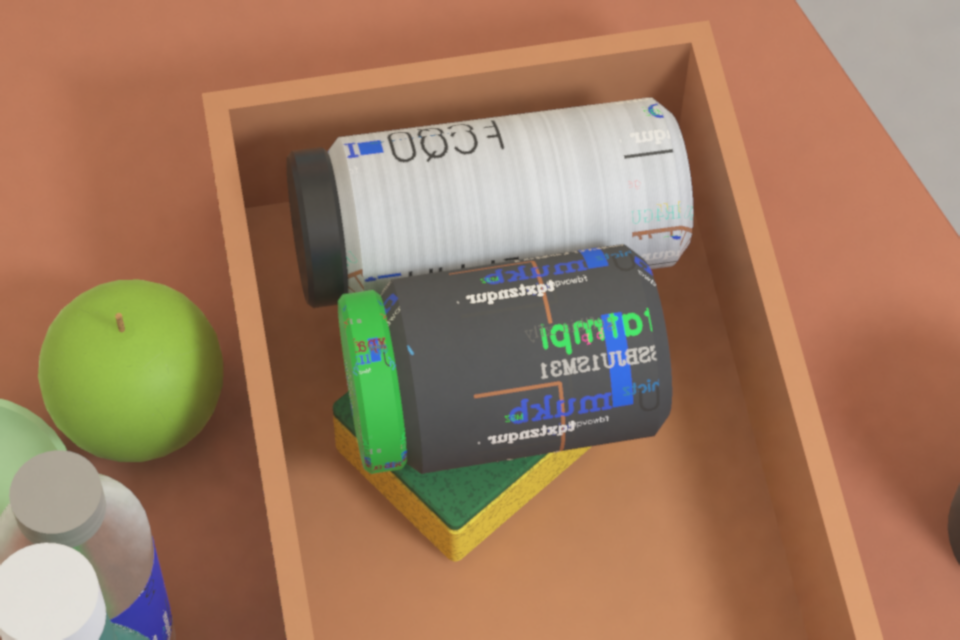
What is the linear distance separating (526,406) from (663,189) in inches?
4.06

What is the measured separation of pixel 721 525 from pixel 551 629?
7.8cm

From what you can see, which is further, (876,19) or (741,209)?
(876,19)

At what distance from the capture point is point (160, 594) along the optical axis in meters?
0.874

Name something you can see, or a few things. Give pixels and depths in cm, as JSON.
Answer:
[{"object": "jar", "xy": [506, 360], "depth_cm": 86.2}]

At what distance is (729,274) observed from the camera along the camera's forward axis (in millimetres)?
962

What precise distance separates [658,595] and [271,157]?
0.231 m

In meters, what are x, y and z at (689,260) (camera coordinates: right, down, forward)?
(0.085, -0.024, 1.001)

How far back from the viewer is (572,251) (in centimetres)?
89.9

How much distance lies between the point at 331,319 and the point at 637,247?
0.138m

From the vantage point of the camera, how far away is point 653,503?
94.8cm

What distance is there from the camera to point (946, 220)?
1.016m

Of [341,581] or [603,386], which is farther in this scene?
[341,581]

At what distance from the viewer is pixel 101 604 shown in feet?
2.257

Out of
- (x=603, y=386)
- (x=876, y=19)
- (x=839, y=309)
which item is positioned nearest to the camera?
(x=603, y=386)

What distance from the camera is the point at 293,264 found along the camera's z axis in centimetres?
99.8

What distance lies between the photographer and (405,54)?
3.455ft

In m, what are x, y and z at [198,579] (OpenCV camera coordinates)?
(-0.106, 0.098, 0.934)
